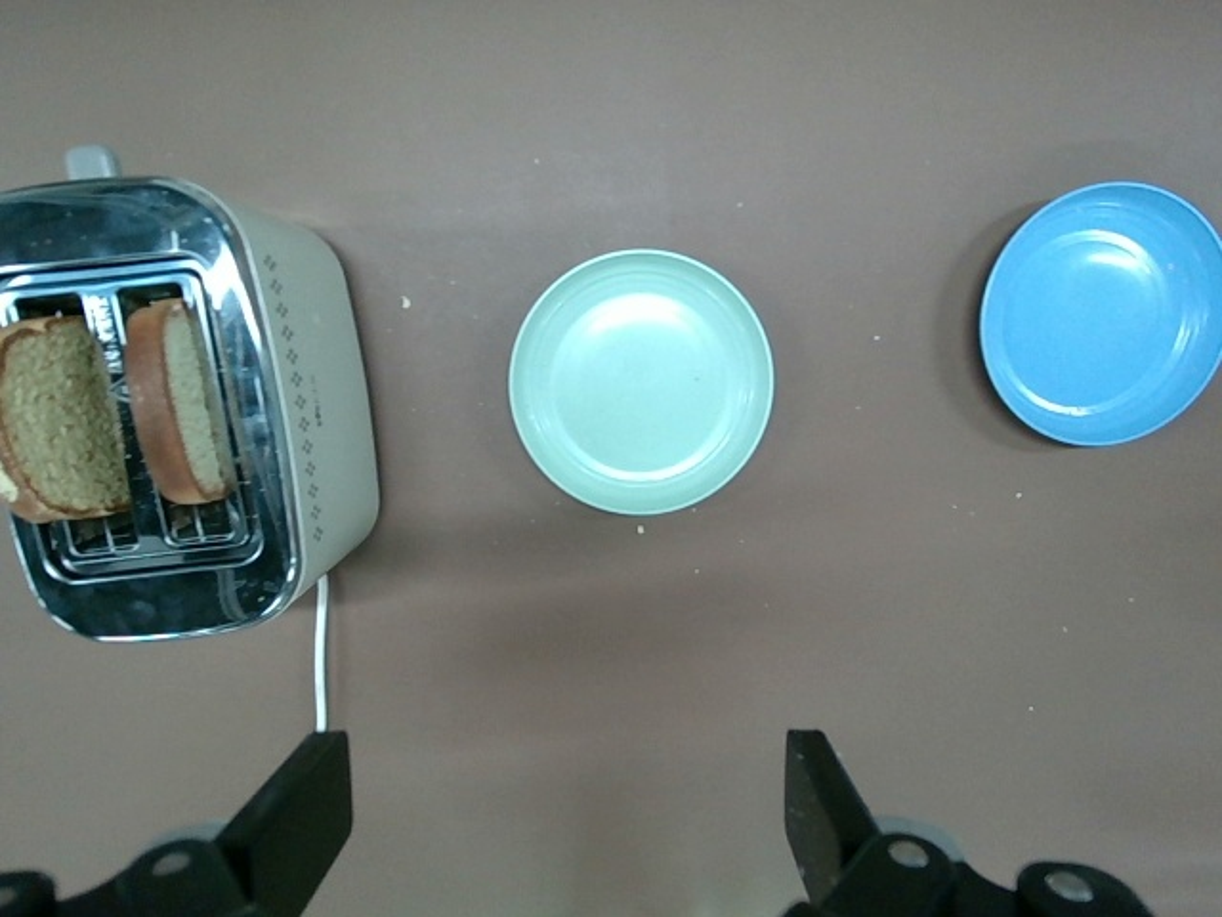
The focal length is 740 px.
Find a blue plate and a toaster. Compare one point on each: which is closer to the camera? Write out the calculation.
Blue plate: at (1100, 323), depth ≈ 57.3 cm
Toaster: at (104, 243), depth ≈ 37.3 cm
Comparison: 37.3 < 57.3
Closer: toaster
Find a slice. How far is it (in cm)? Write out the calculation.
Position in the image: (62, 438)
Opposite edges: (48, 317), (67, 519)
Apparent span = √((67 − 48)² + (519 − 317)²) = 203 px
Actual span ≈ 10.4 cm
Distance from the camera = focal length × actual span ÷ apparent span = 740 × 10.4 ÷ 203 = 37.9 cm
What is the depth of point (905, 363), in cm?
58.2
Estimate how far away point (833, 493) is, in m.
0.599
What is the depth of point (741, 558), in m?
0.606
